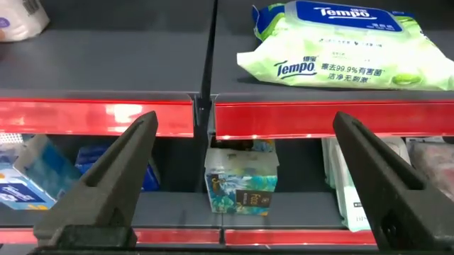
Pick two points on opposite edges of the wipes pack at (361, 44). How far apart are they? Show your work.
Physical span ~ 15.9 cm
Opposite edges: (261, 41), (438, 48)
Apparent span = sqrt((438 - 261)**2 + (48 - 41)**2) = 177 px
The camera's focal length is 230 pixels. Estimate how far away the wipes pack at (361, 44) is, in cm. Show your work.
Distance = focal length * physical span / apparent span = 230 * 15.9 / 177 = 20.7 cm
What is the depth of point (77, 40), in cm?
31.1
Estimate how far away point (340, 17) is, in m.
0.222
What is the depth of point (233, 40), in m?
0.311
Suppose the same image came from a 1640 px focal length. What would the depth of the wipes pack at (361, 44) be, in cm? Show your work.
Distance = focal length * physical span / apparent span = 1640 * 15.9 / 177 = 147.3 cm
